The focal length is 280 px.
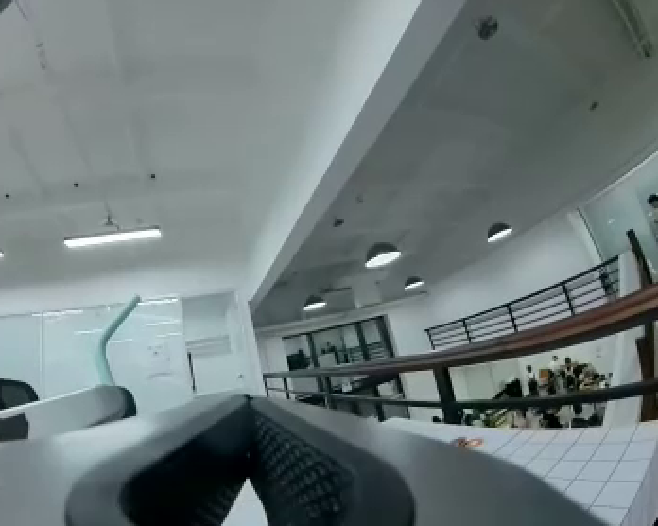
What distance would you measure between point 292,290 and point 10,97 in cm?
570.8

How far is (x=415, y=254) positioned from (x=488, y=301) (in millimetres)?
2030

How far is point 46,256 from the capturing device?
3.123m

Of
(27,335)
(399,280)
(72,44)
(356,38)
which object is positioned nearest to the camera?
(356,38)

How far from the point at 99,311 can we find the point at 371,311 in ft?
18.894

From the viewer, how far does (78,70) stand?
1.636 m

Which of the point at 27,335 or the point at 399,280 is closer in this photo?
the point at 27,335

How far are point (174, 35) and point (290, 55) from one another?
41.16 inches

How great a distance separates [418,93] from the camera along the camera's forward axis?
3.081 m

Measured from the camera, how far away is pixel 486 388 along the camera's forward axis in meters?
6.215

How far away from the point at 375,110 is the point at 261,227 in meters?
2.278

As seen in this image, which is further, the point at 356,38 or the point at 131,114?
the point at 131,114

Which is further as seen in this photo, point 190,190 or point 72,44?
point 190,190

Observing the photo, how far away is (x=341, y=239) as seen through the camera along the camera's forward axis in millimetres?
5516

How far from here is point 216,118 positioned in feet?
9.159

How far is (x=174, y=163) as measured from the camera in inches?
123.53

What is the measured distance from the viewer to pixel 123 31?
156.8 centimetres

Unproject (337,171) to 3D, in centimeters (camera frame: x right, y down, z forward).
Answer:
(6.7, -57.7, 179.2)

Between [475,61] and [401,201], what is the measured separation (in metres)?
2.648

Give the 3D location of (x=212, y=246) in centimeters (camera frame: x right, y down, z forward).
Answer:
(-187.6, -26.6, 437.3)

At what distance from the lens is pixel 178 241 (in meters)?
4.165

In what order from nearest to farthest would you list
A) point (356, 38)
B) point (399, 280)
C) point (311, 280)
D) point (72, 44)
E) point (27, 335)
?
point (356, 38), point (72, 44), point (27, 335), point (311, 280), point (399, 280)

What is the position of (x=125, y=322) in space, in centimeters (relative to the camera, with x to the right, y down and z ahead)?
(-293.4, 91.6, 344.4)
